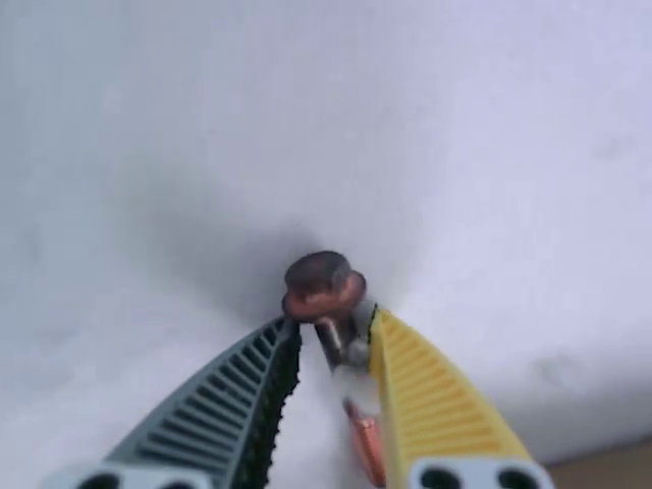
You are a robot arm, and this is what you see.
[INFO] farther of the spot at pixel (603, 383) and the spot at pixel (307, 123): spot at pixel (603, 383)
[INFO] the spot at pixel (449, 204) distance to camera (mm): 132
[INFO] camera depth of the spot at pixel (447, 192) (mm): 131
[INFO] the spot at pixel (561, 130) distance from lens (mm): 131
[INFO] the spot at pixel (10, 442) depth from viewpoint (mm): 132
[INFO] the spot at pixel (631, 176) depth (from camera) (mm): 138
